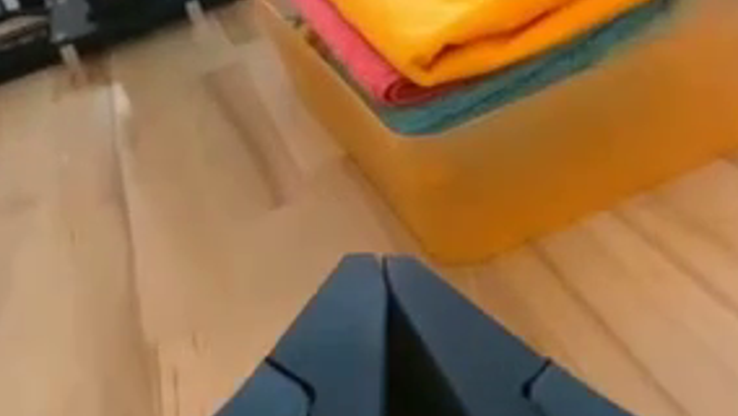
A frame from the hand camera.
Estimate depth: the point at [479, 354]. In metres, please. It's about 0.079 m away.
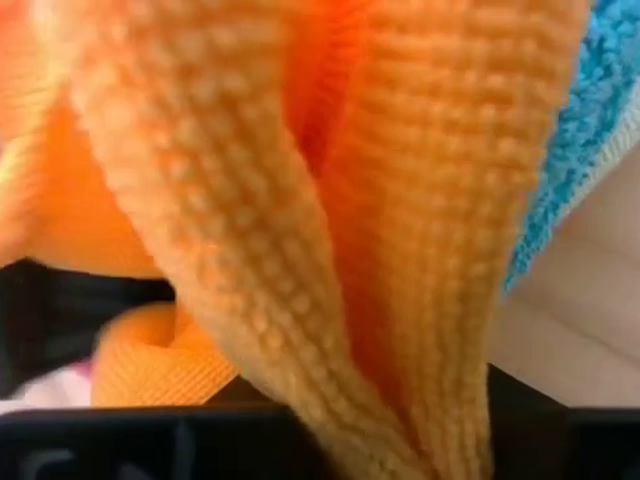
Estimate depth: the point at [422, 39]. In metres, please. It's about 0.060 m away.
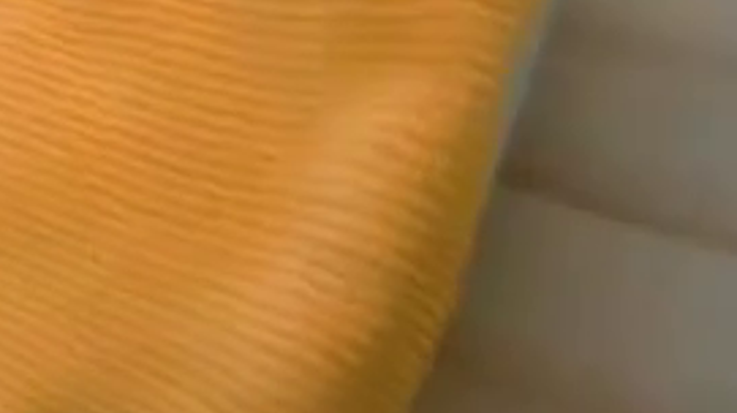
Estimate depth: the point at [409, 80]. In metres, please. It's about 0.099 m away.
